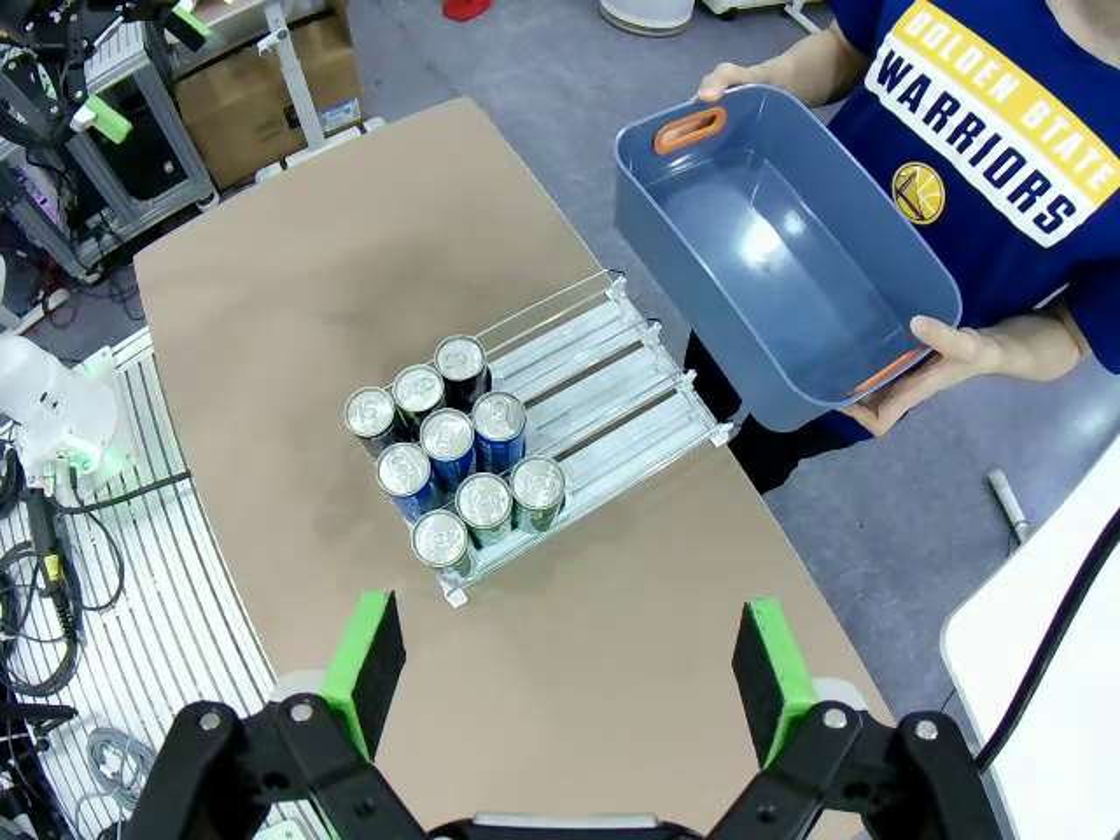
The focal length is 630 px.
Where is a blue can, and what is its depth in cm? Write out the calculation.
Position in the image: (499, 412)
Edge pixels: (476, 433), (524, 433)
Apparent size = 524 - 476 = 48 px
Real size ≈ 4.4 cm
Distance from the camera = focal length · real size / apparent size = 630 · 4.4 / 48 = 57.8 cm
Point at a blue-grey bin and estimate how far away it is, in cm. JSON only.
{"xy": [791, 263], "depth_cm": 55.8}
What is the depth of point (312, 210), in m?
0.83
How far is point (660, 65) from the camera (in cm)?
213.3
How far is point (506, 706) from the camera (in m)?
0.64
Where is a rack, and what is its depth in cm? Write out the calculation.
Position in the image: (613, 410)
Edge pixels: (478, 334), (589, 513)
Apparent size = √((589 - 478)² + (513 - 334)²) = 211 px
Real size ≈ 26.1 cm
Distance from the camera = focal length · real size / apparent size = 630 · 26.1 / 211 = 77.9 cm
